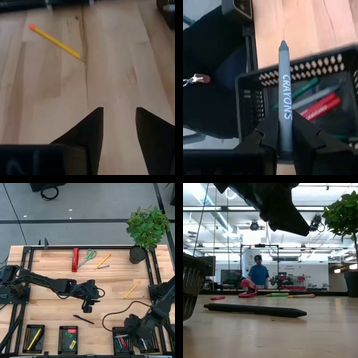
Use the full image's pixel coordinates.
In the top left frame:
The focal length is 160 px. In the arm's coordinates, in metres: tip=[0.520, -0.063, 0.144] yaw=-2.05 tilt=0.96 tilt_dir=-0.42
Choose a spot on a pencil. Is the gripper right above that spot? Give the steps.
Pencil: at (56, 42)
Going straight down, the gripper lands at: (123, 158)
Error right in the image ≈ -0.133 m
Error up in the image ≈ 0.230 m
Image right, in the arm's axes = (cos(yaw), sin(yaw)) = (cos(-2.05), sin(-2.05)) = (-0.461, -0.887)
Image up, in the arm's axes = (-sin(yaw), cos(yaw)) = (0.887, -0.461)
Move = error right × image right + error up × image up = -0.133 × (-0.461, -0.887) + 0.230 × (0.887, -0.461) = (0.265, 0.012) m
Target = tip + move = (0.520, -0.063) + (0.265, 0.012) = (0.785, -0.051) m
Distance to move = √(0.265² + 0.012²) = 0.265 m
Lined up (within 0.02 m)? 0.265 ≥ 0.02, so no
